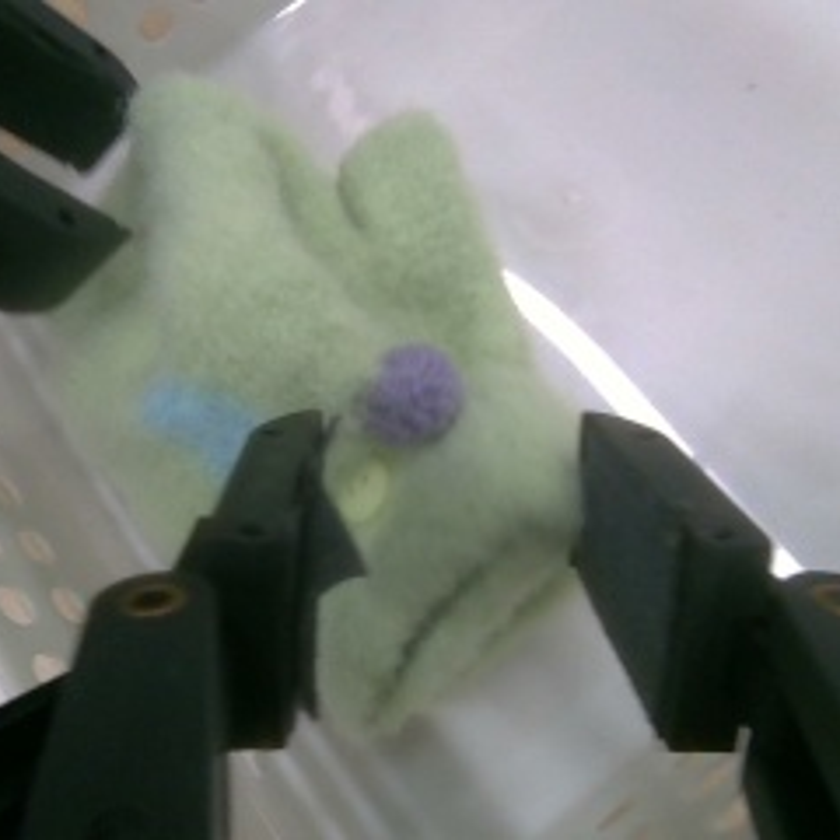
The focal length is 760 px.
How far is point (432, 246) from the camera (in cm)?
12.6
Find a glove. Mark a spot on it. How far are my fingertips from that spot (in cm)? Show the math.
Where the fingertips would meet: pixel (440, 464), depth ≈ 11.2 cm
Glove: pixel (306, 330), depth ≈ 9.9 cm
Ahead = object depth − fingertip depth = 9.9 − 11.2 = -1.3 cm
Right of the fingertips ≈ -1.8 cm
Down from the fingertips ≈ -1.8 cm
Straight-line distance = √(ahead² + right² + down²) = √((-1.3)² + (-1.8)² + (-1.8)²) = 2.9 cm
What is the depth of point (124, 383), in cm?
12.4
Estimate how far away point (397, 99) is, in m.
0.190
